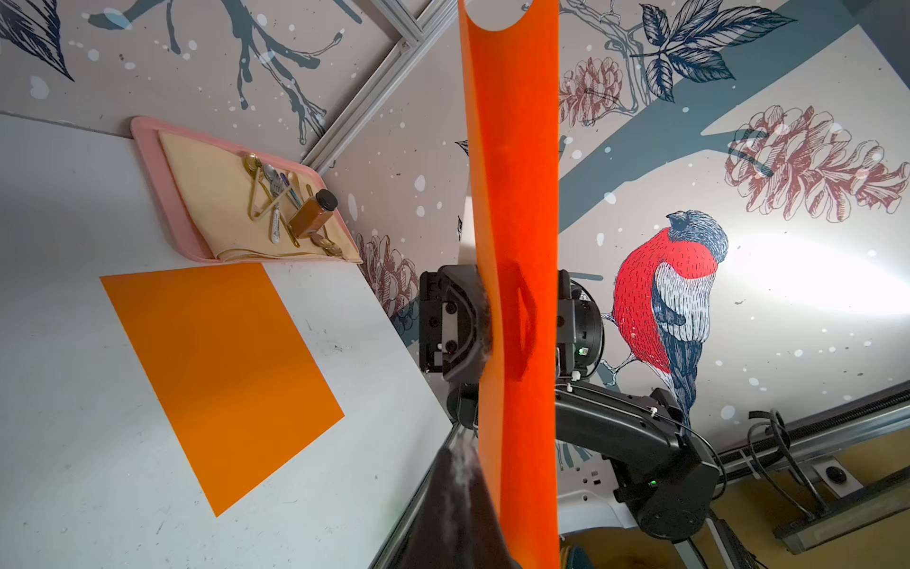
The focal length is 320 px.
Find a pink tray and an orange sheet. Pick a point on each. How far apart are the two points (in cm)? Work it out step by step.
Pink tray: pixel (191, 243), depth ≈ 48.0 cm
Orange sheet: pixel (241, 390), depth ≈ 43.3 cm
Difference in the image plane ≈ 21.9 cm
Depth difference = 48.0 - 43.3 = 4.7 cm
Distance = √(difference in the image plane² + depth difference²) = √(21.9² + 4.7²) = 22.4 cm
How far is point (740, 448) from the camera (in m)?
0.59
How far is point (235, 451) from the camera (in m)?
0.39
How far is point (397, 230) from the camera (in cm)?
80.3
